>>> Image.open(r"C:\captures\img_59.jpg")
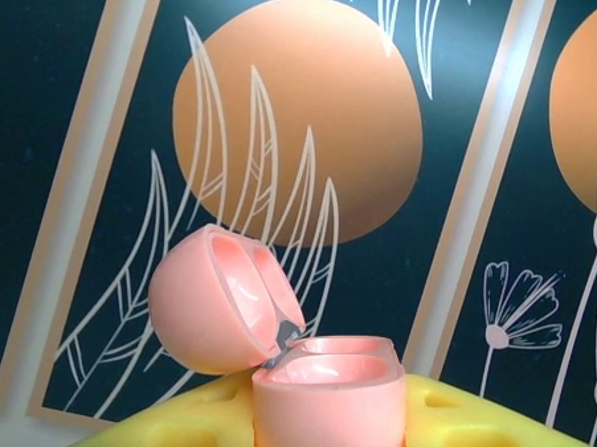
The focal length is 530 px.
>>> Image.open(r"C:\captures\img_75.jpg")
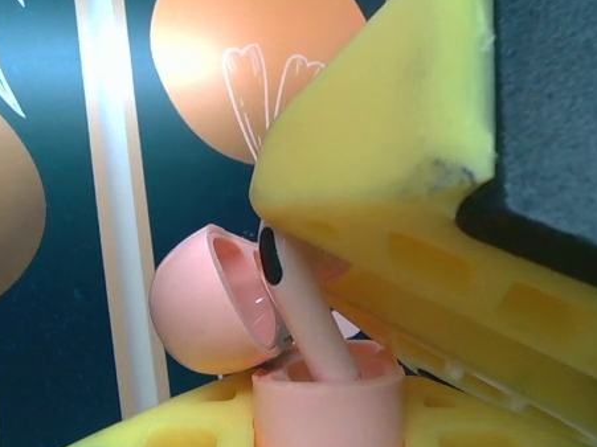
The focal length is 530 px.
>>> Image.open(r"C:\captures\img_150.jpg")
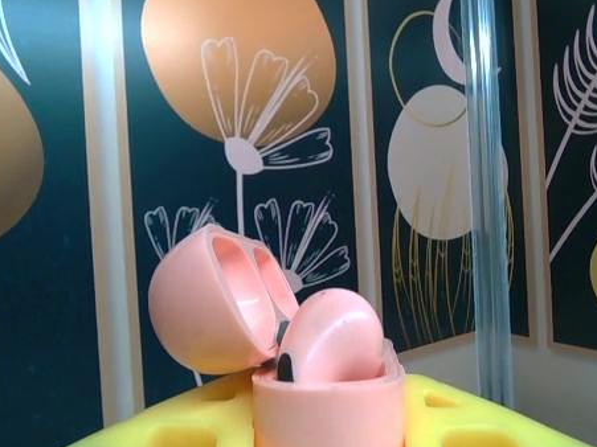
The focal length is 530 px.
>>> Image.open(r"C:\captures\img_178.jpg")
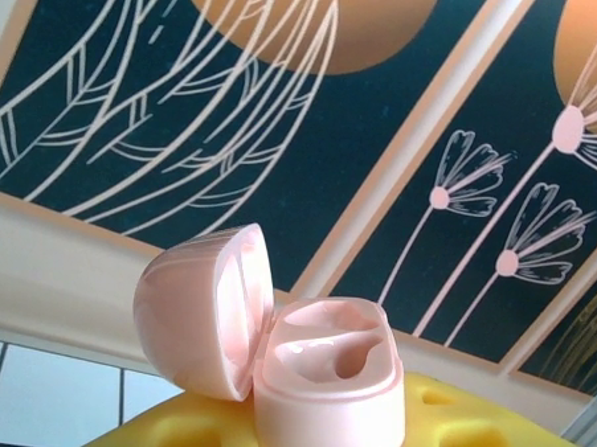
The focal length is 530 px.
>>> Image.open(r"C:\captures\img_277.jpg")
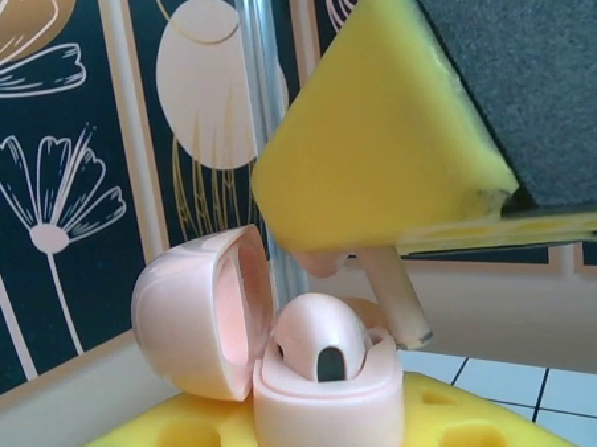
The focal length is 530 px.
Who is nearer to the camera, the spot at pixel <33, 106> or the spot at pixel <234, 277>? spot at pixel <234, 277>
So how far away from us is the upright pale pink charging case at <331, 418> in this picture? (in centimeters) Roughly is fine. 6
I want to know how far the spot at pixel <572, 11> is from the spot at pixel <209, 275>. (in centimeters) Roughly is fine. 6
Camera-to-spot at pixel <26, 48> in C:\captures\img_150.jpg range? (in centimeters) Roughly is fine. 52
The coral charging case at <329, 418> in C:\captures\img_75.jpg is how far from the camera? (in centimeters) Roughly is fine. 6
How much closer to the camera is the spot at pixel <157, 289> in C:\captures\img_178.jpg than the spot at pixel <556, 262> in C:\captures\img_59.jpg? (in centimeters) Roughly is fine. 45
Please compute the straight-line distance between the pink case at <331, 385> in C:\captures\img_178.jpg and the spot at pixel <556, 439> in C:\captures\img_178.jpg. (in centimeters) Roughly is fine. 3
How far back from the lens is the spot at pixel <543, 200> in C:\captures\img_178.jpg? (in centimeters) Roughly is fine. 59
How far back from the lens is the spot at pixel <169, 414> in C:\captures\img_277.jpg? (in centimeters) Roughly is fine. 7
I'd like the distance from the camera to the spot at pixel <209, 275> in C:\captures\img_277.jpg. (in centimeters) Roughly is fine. 7
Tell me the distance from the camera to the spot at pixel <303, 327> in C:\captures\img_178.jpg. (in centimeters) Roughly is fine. 8
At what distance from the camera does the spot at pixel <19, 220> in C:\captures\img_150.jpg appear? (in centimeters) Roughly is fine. 52
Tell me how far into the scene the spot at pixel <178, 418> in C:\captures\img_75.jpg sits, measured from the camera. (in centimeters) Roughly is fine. 7
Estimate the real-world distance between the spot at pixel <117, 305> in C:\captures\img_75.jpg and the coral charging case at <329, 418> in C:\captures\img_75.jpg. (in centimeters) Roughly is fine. 45
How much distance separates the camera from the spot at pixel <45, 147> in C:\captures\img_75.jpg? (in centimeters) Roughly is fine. 46
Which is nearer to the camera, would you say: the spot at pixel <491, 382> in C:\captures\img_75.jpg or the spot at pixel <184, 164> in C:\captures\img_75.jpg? spot at pixel <491, 382> in C:\captures\img_75.jpg
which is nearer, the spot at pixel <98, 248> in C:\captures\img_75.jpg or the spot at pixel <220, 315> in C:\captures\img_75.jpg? spot at pixel <220, 315> in C:\captures\img_75.jpg
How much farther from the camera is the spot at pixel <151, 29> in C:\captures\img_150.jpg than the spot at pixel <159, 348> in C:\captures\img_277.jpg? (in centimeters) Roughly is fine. 51
